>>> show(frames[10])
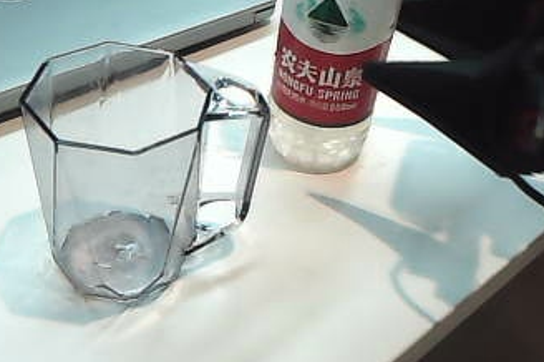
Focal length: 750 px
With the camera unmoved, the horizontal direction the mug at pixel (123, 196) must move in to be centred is right.
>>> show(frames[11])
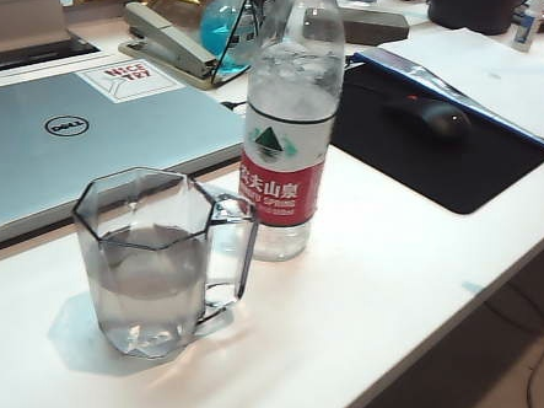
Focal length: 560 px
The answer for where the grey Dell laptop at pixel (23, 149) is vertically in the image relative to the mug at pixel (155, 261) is up.
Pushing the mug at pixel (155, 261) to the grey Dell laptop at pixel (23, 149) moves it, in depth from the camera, farther
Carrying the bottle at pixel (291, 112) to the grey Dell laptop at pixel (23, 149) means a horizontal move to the left in the frame.
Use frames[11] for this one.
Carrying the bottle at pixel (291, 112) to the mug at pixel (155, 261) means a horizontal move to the left in the frame.
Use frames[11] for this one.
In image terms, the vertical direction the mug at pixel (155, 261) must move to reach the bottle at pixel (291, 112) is up.
